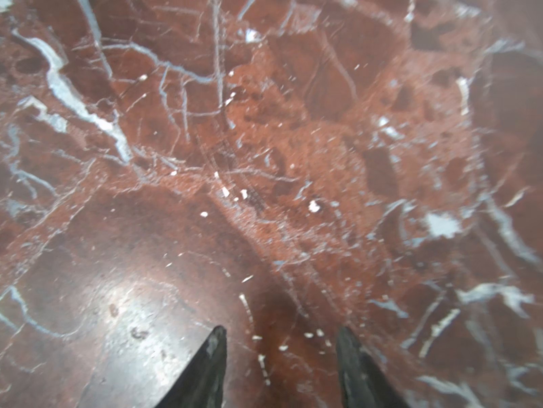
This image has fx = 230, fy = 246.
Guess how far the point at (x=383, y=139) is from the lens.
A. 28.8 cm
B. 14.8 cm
B.
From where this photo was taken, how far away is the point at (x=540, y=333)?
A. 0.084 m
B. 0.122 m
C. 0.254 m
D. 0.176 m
B.
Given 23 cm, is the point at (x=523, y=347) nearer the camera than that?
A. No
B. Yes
B.
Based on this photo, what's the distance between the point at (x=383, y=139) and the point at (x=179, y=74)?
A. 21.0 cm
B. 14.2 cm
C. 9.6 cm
B.
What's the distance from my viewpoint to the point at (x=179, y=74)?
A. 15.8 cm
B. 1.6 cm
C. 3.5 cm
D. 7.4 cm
A.
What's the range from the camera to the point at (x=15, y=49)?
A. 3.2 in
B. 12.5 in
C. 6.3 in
C.
